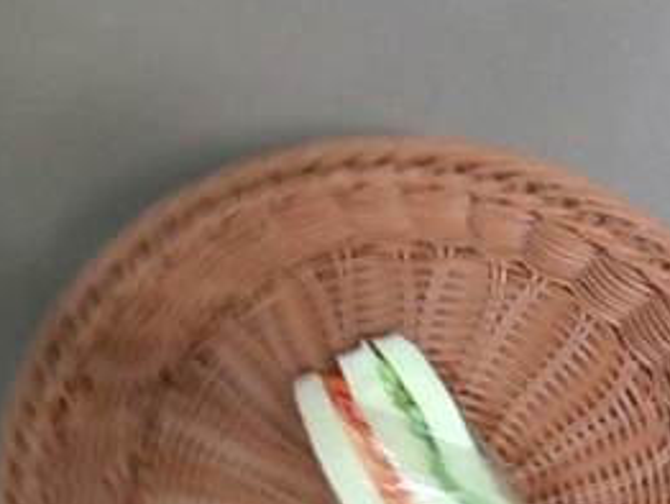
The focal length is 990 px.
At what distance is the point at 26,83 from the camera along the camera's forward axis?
0.39 meters

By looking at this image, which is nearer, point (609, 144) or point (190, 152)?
point (609, 144)

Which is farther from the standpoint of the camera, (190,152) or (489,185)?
(190,152)

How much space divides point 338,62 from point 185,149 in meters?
0.07

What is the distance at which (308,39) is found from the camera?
1.228ft

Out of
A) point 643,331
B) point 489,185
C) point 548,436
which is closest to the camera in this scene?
point 489,185

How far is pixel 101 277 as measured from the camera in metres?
0.34

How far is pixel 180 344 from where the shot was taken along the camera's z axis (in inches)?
14.90

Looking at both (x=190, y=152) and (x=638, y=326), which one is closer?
(x=638, y=326)

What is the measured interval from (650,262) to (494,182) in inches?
2.22

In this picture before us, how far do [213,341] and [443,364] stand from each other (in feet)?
0.29

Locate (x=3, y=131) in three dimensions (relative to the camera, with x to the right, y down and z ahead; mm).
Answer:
(-123, -44, 396)

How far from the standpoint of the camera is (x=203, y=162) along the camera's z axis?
0.39 m

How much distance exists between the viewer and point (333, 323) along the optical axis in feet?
1.23

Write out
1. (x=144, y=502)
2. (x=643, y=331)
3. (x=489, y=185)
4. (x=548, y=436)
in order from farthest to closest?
1. (x=144, y=502)
2. (x=548, y=436)
3. (x=643, y=331)
4. (x=489, y=185)

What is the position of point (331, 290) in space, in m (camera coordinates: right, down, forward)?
(-0.001, 0.015, 0.374)

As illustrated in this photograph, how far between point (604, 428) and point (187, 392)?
161 mm

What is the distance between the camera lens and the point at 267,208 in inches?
13.44

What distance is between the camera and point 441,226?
0.35m

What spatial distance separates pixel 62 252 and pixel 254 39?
110 millimetres

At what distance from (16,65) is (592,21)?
211 mm

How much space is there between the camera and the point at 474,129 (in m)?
0.37

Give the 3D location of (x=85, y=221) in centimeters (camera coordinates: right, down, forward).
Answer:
(-9.4, -1.0, 39.6)
